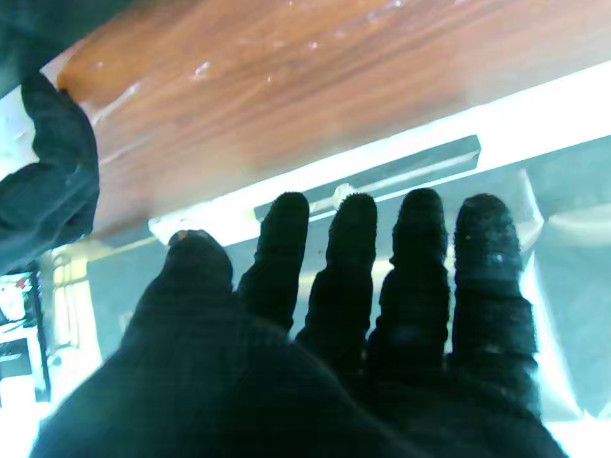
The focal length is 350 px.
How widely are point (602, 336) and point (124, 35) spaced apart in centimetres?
54.6

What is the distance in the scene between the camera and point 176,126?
27.6 centimetres

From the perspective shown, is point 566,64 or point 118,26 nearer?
point 118,26

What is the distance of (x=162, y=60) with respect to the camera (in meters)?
0.194

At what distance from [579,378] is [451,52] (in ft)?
1.350

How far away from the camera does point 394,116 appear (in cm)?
37.0

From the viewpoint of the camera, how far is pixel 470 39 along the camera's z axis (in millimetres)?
256

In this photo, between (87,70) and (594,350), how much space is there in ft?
1.851

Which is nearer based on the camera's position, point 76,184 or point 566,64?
point 76,184

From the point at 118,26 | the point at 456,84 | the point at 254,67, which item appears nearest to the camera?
the point at 118,26

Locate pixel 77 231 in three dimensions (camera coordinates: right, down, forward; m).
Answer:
(-0.142, 0.001, 0.212)

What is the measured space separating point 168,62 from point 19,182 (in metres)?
0.101

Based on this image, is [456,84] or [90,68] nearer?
[90,68]

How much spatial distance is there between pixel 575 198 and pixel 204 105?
0.434 metres

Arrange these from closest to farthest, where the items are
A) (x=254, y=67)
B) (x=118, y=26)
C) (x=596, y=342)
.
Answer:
(x=118, y=26) → (x=254, y=67) → (x=596, y=342)

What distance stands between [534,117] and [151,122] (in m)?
0.434

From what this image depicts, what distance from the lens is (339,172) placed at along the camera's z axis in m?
0.512

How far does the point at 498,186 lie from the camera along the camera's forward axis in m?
0.455

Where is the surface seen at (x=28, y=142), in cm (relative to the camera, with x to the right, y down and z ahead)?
(-20.5, -6.4, 25.0)

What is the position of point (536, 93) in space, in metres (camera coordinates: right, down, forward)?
(0.277, -0.162, 0.419)

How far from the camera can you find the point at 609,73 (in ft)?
1.277

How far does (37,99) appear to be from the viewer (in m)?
0.177

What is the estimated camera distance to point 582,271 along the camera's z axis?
1.374 feet
